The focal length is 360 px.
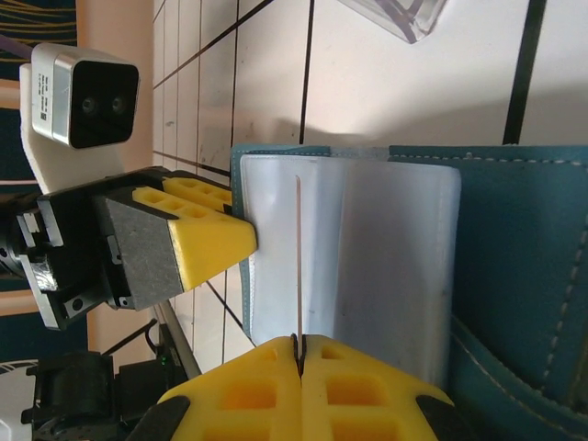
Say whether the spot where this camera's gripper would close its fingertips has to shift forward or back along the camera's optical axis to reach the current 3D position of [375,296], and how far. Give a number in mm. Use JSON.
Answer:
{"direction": "forward", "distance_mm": 18}

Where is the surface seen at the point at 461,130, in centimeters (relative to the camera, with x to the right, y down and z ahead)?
(4.4, -2.5, 9.5)

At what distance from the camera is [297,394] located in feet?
0.21

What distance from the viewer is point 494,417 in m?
0.09

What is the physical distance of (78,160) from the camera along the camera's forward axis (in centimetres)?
20.3

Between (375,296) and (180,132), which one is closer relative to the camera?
(375,296)

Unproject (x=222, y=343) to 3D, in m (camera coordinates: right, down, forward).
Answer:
(-0.057, 0.095, 0.289)

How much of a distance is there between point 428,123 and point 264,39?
0.447ft

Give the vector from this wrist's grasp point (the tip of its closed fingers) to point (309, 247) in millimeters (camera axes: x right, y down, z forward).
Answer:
(4, -25, 48)

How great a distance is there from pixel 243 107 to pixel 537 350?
205 millimetres

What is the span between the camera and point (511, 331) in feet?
0.27

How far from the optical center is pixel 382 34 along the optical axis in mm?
120

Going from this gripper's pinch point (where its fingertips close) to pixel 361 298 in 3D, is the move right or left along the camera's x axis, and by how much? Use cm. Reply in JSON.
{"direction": "right", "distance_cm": 2.0}

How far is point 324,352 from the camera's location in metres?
0.08

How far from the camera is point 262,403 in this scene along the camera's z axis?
0.235 ft

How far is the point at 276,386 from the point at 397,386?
0.02 meters

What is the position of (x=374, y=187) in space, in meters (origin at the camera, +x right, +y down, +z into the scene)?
(0.025, -0.011, 0.110)

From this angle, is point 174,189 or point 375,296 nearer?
point 375,296

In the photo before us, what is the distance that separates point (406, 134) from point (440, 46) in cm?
2.5

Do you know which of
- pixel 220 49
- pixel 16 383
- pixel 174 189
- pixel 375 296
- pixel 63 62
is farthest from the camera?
pixel 16 383

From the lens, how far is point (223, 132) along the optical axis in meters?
0.27

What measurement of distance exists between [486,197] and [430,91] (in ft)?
0.12

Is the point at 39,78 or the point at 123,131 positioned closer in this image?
the point at 39,78

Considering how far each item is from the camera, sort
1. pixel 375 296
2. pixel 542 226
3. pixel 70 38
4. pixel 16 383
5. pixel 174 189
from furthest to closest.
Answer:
pixel 70 38, pixel 16 383, pixel 174 189, pixel 375 296, pixel 542 226

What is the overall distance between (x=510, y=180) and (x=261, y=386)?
70mm

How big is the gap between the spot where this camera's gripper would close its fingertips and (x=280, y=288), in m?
0.06

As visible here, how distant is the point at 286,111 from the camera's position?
0.18 meters
